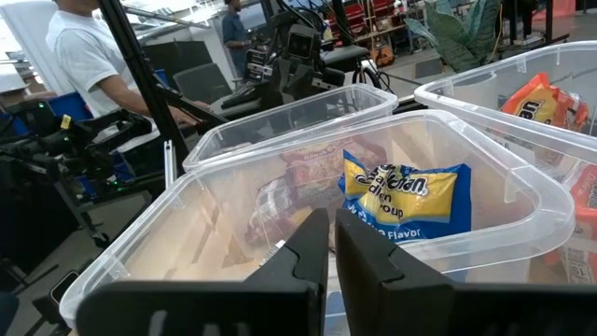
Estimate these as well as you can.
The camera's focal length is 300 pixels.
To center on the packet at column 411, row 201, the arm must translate right.
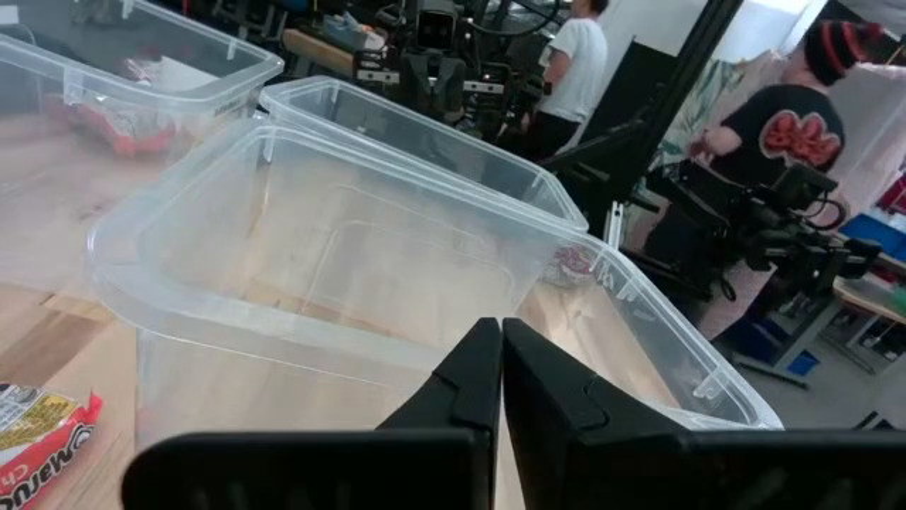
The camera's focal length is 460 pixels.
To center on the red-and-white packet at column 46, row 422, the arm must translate left.
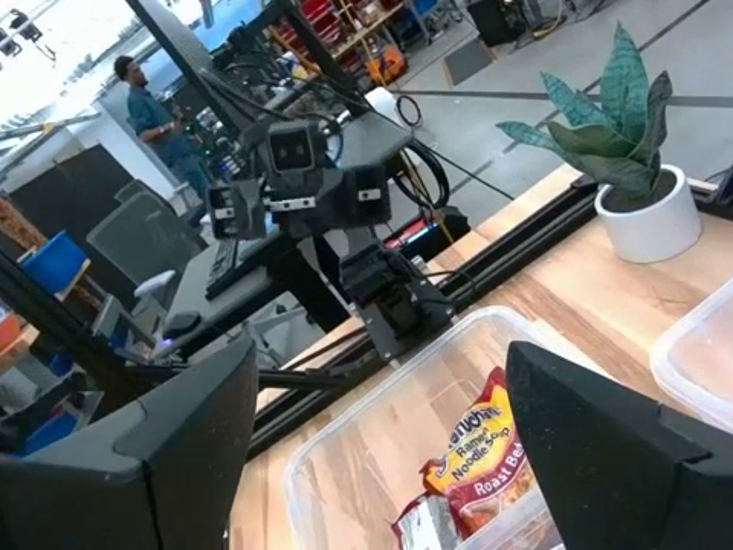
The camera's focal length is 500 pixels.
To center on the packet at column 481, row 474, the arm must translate right.
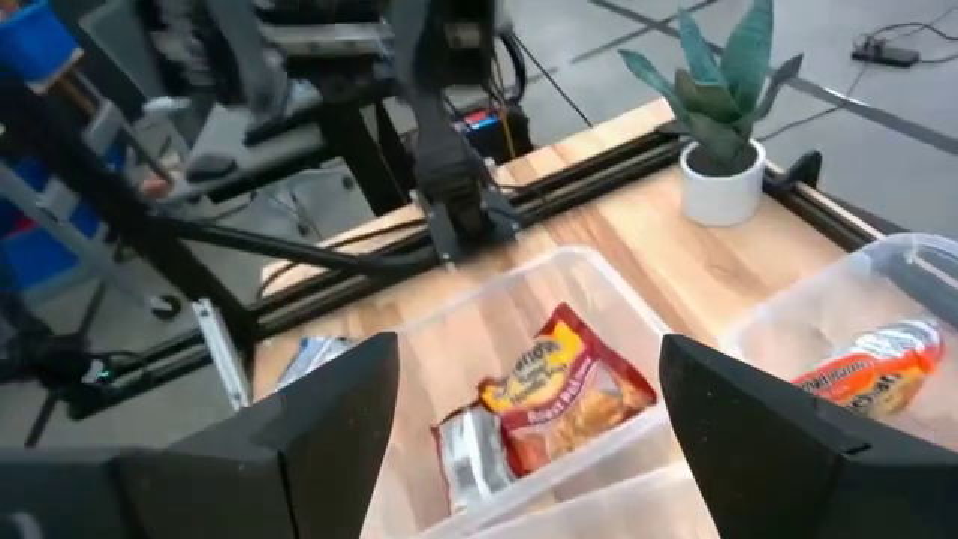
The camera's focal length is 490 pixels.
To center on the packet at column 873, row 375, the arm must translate right.
